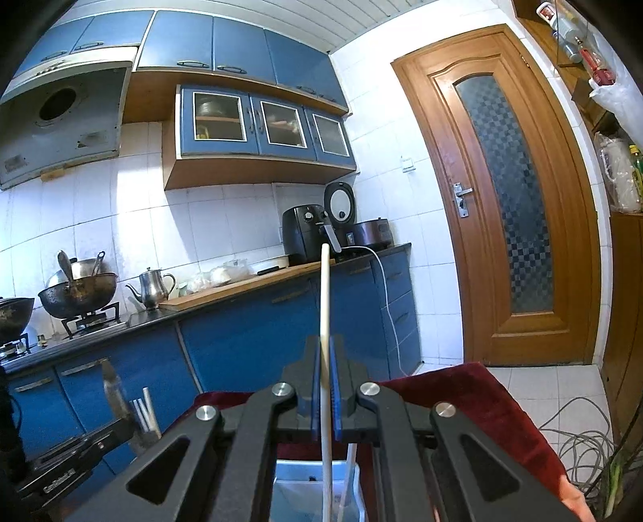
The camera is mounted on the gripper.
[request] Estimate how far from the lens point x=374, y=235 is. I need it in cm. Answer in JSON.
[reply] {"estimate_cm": 127.8}
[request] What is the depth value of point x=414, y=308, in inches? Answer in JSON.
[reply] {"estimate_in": 55.5}
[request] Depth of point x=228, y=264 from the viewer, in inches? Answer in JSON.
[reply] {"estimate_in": 38.6}
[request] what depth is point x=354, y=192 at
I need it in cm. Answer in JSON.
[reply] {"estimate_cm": 154.0}
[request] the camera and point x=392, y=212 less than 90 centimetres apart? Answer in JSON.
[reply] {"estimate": false}
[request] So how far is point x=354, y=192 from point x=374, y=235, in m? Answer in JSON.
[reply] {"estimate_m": 0.435}
